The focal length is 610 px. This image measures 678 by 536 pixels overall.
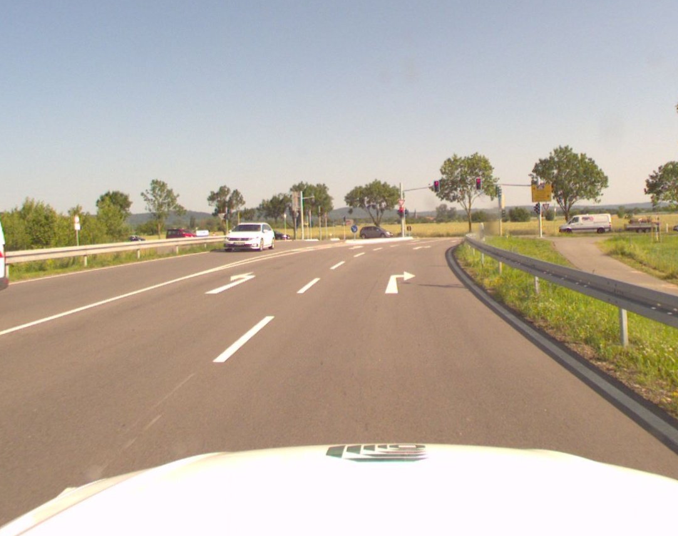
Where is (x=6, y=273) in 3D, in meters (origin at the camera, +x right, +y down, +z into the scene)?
(-5.80, 0.06, 10.97)

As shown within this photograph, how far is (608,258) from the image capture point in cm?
3866

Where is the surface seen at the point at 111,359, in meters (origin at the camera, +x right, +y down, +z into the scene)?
(-2.46, 0.95, 6.84)

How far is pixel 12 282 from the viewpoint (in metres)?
11.1

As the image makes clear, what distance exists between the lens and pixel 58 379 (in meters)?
6.12

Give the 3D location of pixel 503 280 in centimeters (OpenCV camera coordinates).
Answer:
(374, 26, 1368)

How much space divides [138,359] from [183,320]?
2.57 meters

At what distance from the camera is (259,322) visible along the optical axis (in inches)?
356

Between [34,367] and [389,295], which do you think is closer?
[34,367]

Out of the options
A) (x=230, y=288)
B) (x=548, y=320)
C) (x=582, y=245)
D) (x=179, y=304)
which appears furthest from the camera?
(x=582, y=245)

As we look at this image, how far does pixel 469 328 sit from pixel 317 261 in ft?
45.1

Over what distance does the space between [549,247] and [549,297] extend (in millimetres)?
39691

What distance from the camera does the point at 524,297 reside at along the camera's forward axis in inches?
385

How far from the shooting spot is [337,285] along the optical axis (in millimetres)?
13815

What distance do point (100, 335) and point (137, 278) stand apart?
8500 millimetres

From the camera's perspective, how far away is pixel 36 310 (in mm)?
10709

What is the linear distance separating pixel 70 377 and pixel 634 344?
586cm

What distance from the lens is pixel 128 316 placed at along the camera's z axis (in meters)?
9.86

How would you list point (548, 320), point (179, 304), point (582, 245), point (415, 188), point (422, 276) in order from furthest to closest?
point (415, 188) → point (582, 245) → point (422, 276) → point (179, 304) → point (548, 320)

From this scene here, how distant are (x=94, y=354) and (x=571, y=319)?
19.5 feet

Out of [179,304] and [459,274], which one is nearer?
[179,304]

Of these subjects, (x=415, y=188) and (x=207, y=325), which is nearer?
(x=207, y=325)

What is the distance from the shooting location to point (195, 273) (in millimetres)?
17324
